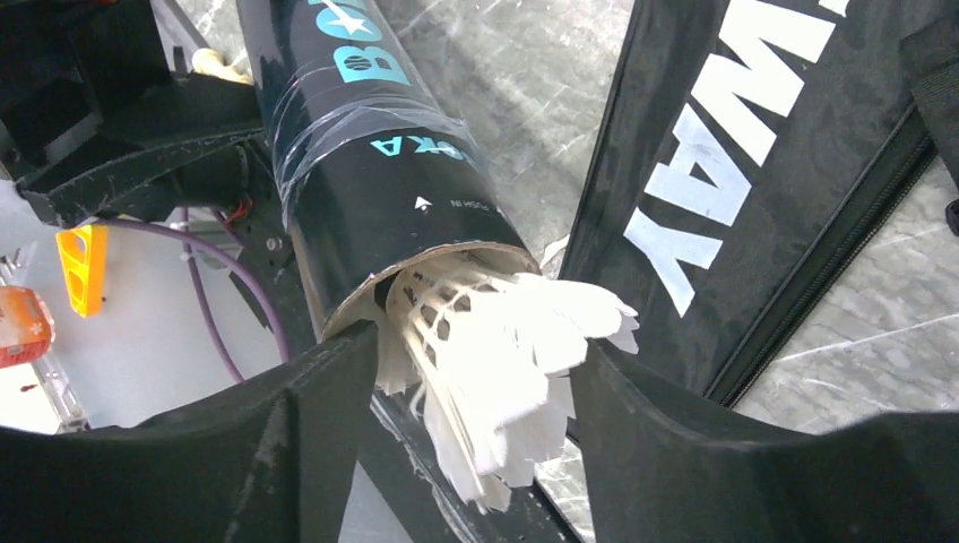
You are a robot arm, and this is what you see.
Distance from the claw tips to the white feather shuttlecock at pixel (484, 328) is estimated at 3 centimetres.
